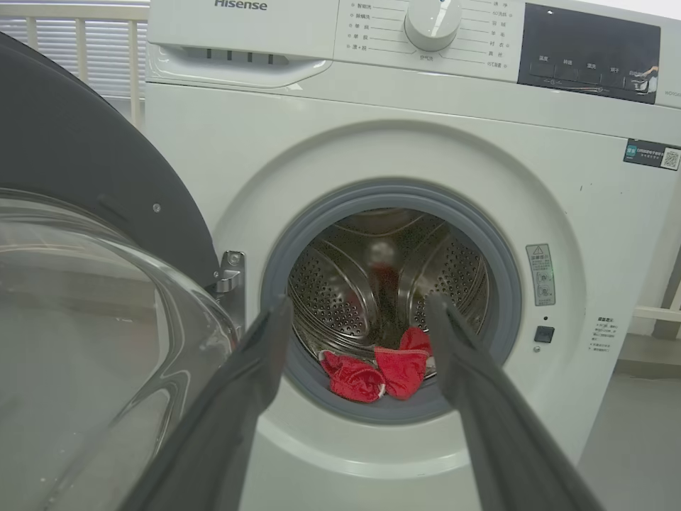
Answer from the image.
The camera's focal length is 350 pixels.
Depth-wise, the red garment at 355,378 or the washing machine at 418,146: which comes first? washing machine
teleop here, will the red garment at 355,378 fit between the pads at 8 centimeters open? Yes.
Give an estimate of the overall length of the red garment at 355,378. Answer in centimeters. 9.4
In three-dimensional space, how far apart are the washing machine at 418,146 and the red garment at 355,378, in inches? 13.4
